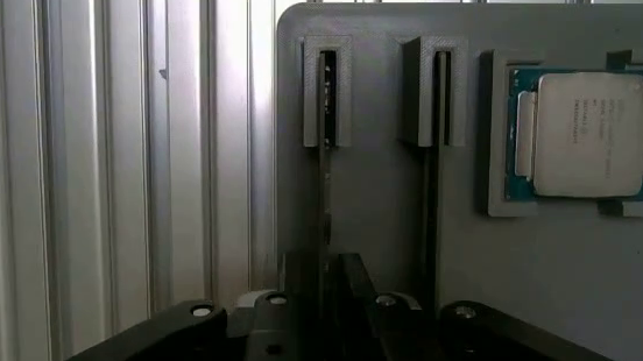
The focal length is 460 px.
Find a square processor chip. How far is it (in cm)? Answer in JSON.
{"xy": [583, 137], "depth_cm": 15.3}
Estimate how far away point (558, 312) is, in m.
0.17
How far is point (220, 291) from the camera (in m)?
0.18
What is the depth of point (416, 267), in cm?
17.0
